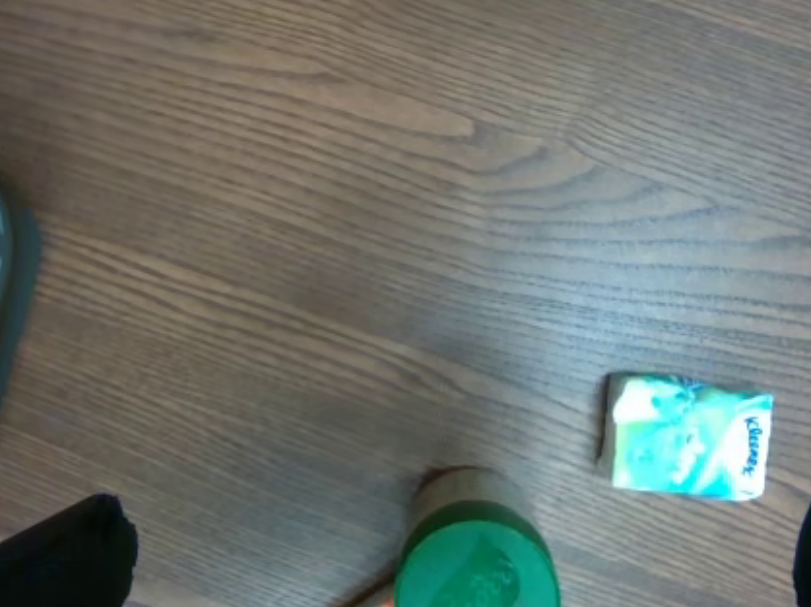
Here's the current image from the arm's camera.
Prompt: Suppose the image is cut down the middle and the two halves trade places. Would the teal packet at pixel column 689, row 427 then sit in the right-hand half?
Response: no

Prompt: To shove the teal packet at pixel column 689, row 427 toward the middle of the image, which side of it do you press on, right or left?
Response: right

